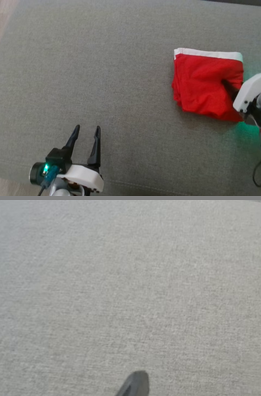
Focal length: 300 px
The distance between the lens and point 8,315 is 22.1 cm.
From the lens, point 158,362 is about 17.8 cm away.
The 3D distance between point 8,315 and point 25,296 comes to 2.0 cm.
